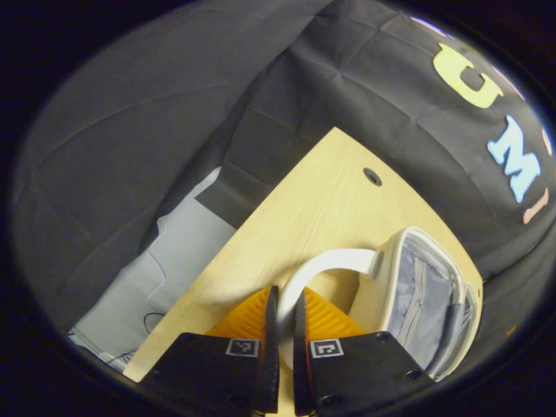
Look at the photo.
Q1. Find the real distance, not the image one, between the point at (390, 121) and the point at (362, 101). Give it in mm. Return JSON.
A1. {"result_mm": 151}

Q2. If I'm looking through this camera, how far away is the point at (156, 266) in mm? Return JSON.
A2. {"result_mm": 762}

Q3. From where the camera stands, is the point at (149, 189) or the point at (155, 262) closer? Return JSON.
A3. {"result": "point at (149, 189)"}

Q4. closer one? the point at (223, 130) / the point at (362, 101)
Return JSON.
A4. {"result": "point at (362, 101)"}

Q5. How far away does the point at (223, 134) sit from the point where this was shot in mm? Return JSON.
A5. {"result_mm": 855}

